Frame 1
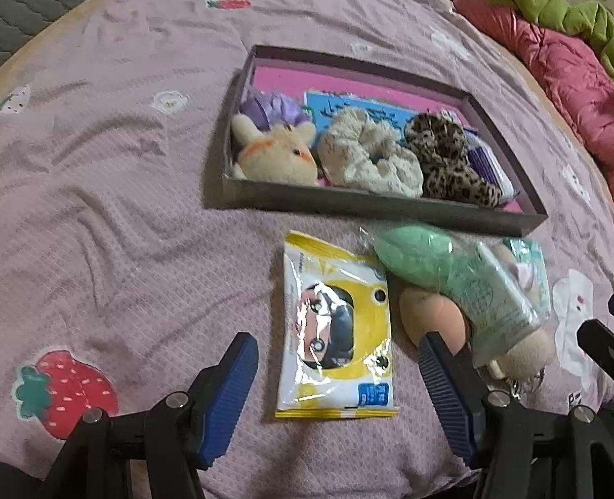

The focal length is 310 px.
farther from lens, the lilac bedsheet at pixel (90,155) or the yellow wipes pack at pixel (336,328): the lilac bedsheet
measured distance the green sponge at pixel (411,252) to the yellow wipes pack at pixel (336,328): 6.7 cm
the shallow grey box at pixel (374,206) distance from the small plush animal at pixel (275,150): 8.0 cm
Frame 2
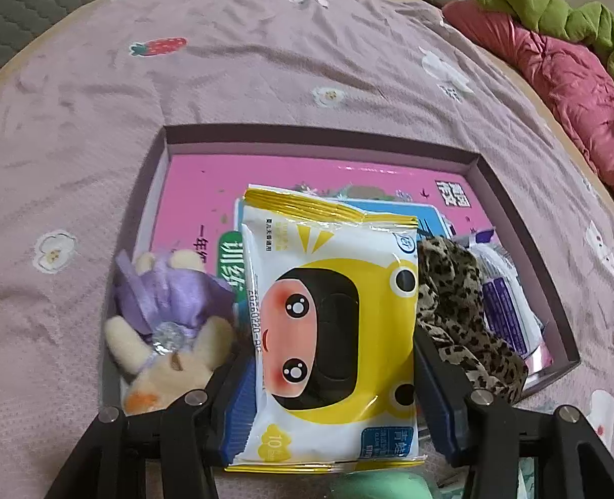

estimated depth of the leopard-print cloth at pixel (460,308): 16.5 cm
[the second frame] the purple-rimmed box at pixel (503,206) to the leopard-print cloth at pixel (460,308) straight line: 14.4 cm
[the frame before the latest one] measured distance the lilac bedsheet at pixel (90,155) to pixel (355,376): 26.7 cm
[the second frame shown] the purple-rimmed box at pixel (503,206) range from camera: 24.6 cm
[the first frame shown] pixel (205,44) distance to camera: 31.6 cm
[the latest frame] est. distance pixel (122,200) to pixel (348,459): 21.6 cm
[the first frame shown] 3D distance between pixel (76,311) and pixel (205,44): 33.6 cm
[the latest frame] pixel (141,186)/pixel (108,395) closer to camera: pixel (108,395)
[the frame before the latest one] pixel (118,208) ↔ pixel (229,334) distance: 11.1 cm
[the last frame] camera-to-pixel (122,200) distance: 20.1 cm
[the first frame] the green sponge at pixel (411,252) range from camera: 18.8 cm
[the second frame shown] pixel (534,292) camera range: 20.7 cm
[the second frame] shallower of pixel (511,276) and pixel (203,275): pixel (203,275)
